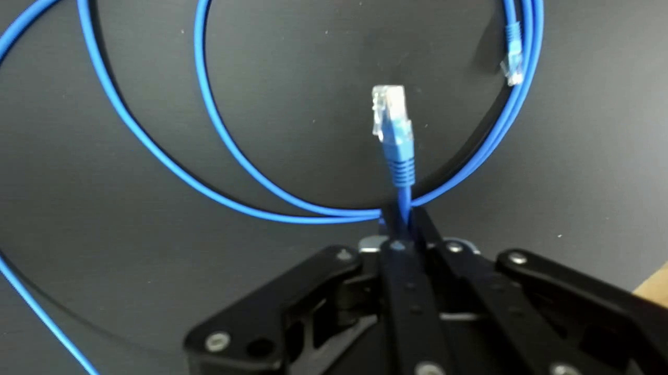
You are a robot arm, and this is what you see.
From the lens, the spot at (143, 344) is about 41.0 cm away.
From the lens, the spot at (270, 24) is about 26.1 cm away.
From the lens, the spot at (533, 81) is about 29.3 cm away.
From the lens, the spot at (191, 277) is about 36.8 cm away.
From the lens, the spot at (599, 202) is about 35.5 cm away.
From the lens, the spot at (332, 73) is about 28.0 cm away.
